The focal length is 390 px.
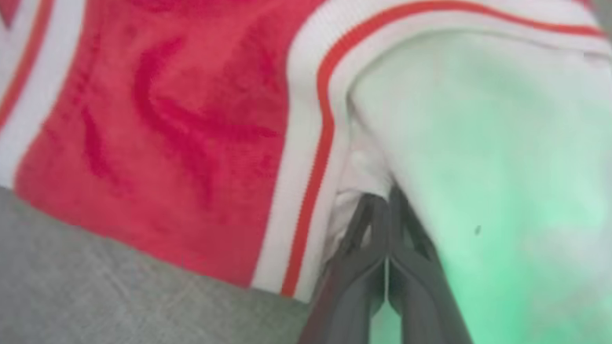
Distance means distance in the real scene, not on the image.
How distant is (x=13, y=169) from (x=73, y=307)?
1.64 inches

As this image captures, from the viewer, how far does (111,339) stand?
0.121 meters

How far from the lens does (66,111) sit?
0.121 m

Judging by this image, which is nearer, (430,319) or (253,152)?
(430,319)

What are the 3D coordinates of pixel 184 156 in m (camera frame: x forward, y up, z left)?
(0.116, 0.005, 0.033)

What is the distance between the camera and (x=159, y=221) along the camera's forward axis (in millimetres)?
116

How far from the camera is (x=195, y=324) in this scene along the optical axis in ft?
0.390

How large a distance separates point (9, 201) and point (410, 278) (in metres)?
0.114

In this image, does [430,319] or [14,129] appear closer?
[430,319]

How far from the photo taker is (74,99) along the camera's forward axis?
0.396 feet

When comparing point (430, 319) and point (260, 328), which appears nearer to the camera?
point (430, 319)

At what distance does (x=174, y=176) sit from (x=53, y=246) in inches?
1.52

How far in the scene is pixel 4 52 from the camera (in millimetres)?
124

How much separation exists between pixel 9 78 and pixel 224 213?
7.3cm

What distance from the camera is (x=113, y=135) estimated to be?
11.9 cm

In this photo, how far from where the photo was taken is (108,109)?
0.119 meters

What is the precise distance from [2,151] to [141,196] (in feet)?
0.136

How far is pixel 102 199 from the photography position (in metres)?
0.120

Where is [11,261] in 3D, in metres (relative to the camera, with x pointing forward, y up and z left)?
(0.124, -0.024, 0.080)

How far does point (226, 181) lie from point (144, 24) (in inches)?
2.03

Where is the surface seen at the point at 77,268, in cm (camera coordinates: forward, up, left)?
(12.2, -2.6, 6.2)
